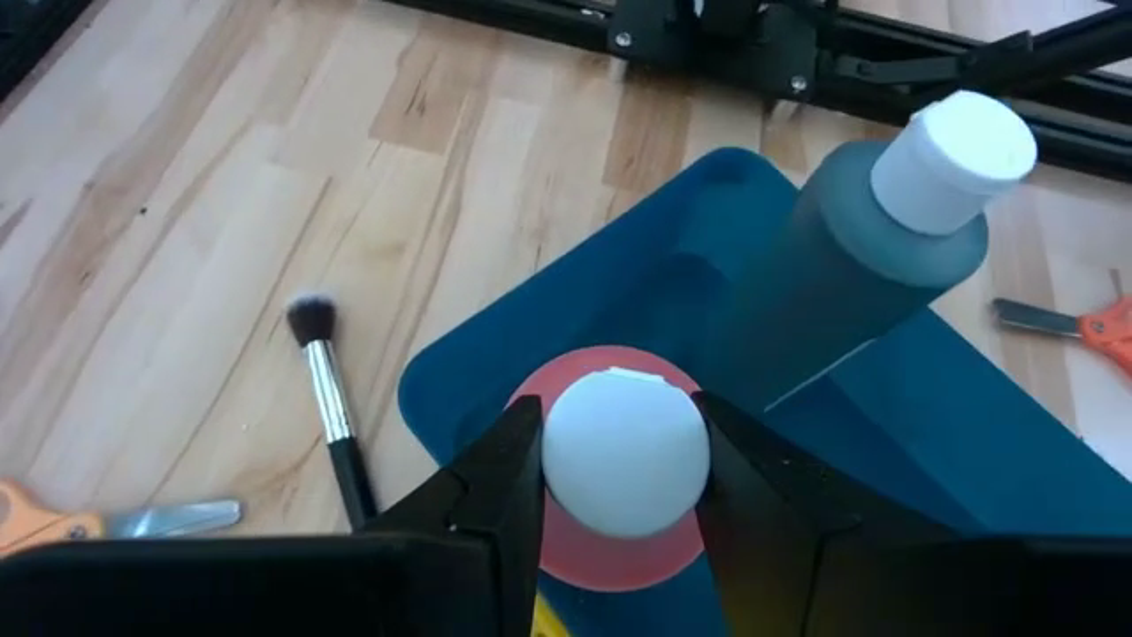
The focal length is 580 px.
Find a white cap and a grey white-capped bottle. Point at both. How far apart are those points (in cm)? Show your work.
White cap: at (961, 153), depth ≈ 12.9 cm
Grey white-capped bottle: at (878, 245), depth ≈ 14.6 cm
Offset across the image ≈ 2.1 cm
Depth offset = 14.6 − 12.9 = 1.7 cm
Total distance = √(offset across the image² + depth offset²) = √(2.1² + 1.7²) = 2.7 cm
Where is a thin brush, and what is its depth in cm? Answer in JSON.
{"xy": [312, 315], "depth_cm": 25.2}
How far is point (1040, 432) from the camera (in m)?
0.22
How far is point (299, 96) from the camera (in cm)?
32.2
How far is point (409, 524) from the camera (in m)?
0.06
